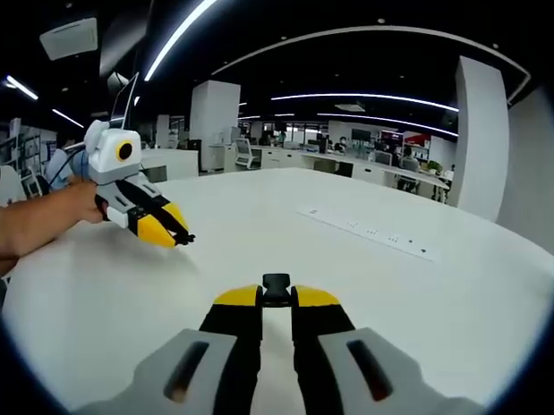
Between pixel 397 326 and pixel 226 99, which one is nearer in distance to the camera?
pixel 397 326

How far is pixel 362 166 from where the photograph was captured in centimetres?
212.0

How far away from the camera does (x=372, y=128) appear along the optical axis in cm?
459.9

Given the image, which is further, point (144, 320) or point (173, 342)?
point (144, 320)

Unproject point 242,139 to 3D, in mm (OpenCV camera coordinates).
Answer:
(-628, -1249, 3310)

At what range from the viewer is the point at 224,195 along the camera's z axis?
0.477 meters

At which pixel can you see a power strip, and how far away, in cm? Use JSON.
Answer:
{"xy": [367, 232], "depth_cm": 31.5}

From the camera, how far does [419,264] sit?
0.214 meters

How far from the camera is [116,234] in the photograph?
237 mm

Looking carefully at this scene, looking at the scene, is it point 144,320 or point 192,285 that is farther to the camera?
point 192,285

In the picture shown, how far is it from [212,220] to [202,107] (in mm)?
4712

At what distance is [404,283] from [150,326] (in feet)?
0.920

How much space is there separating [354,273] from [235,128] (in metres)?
4.114

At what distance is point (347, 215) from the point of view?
385 mm

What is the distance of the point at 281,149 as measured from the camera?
2.888 meters

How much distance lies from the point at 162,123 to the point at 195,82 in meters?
1.688

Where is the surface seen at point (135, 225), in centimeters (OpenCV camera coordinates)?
(-16.5, 2.2, 17.5)

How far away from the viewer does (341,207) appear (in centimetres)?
43.5
